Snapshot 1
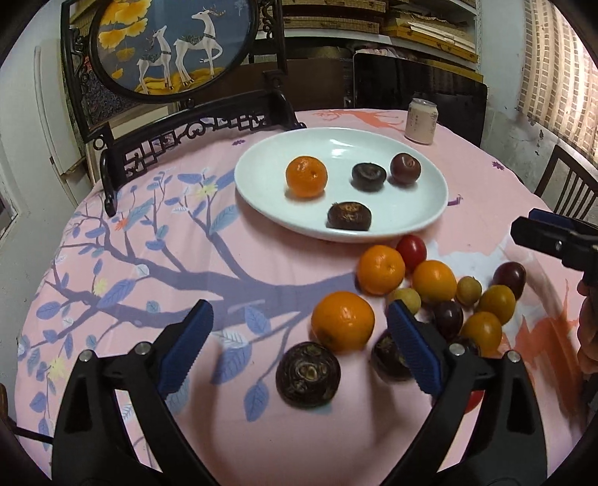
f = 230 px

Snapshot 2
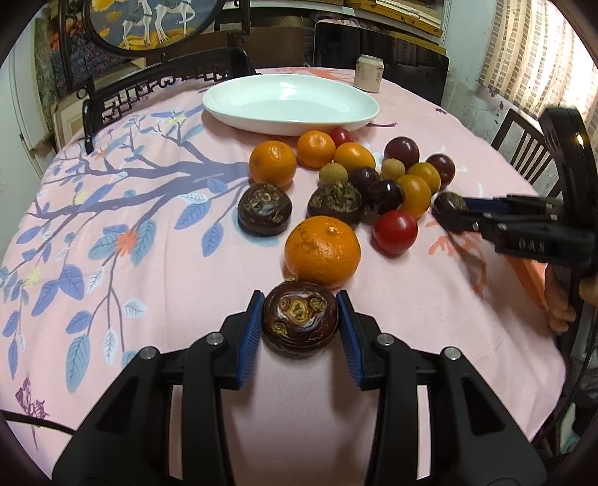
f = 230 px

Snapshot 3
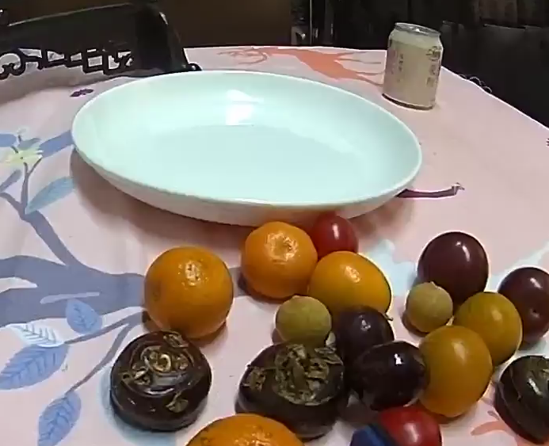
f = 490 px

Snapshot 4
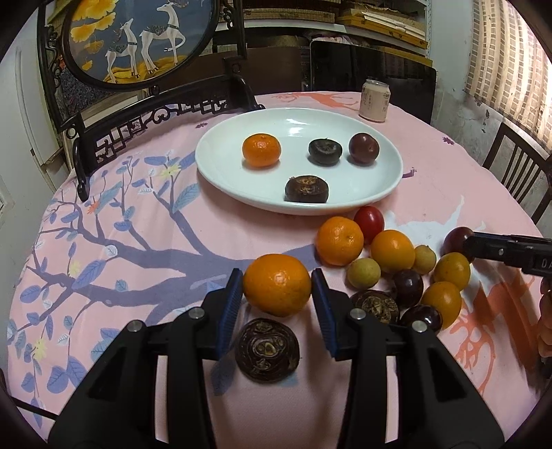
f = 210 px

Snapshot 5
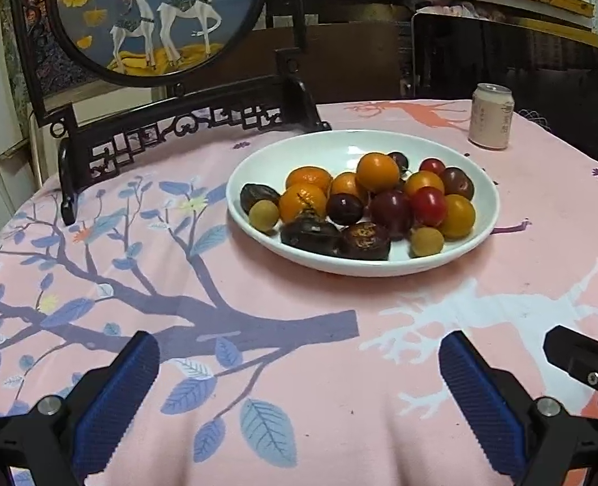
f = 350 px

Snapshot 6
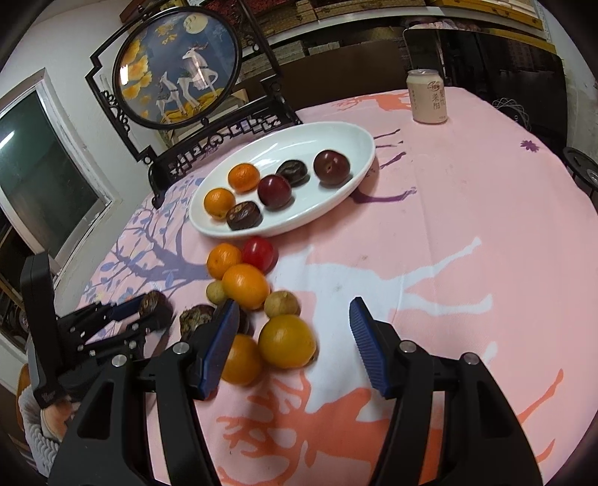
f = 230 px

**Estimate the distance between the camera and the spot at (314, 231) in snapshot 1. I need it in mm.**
176 millimeters

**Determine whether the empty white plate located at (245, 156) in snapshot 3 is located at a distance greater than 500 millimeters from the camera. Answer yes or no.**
no

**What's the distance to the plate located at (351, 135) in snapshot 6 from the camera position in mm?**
286 millimeters

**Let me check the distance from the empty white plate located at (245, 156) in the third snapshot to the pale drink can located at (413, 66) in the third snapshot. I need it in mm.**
266 millimeters

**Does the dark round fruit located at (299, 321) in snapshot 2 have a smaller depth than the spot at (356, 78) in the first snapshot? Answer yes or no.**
yes

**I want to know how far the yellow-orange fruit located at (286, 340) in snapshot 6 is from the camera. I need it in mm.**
126 millimeters

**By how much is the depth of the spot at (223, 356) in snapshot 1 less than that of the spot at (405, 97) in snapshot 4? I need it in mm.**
1202 millimeters

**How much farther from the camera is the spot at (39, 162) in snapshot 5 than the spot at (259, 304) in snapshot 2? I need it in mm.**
987 millimeters

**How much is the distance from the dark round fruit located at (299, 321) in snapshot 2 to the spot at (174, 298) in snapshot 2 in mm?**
82 millimeters

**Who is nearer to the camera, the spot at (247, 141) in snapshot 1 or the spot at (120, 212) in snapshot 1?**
the spot at (120, 212) in snapshot 1

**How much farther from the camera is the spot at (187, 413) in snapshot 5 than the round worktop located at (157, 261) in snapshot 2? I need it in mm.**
36 millimeters

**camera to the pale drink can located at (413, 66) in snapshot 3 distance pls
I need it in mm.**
514 millimeters

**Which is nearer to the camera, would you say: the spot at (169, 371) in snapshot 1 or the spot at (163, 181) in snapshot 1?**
the spot at (169, 371) in snapshot 1

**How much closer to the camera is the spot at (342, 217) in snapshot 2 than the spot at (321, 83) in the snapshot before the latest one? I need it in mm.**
954 millimeters

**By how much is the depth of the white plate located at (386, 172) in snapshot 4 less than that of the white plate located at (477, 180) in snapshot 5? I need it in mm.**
86 millimeters

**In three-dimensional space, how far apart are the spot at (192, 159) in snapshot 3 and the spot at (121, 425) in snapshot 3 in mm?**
225 millimeters

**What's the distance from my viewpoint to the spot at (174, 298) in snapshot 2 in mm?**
125 millimeters

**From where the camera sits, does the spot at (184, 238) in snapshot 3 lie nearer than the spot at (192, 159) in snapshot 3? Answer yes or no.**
yes

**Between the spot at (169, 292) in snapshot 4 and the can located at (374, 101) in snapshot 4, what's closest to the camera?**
the spot at (169, 292) in snapshot 4

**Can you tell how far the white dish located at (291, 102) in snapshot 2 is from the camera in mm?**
324 millimeters

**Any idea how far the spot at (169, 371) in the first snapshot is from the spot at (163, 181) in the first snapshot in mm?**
327 millimeters

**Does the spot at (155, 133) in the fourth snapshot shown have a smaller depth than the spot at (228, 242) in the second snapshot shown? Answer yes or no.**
no

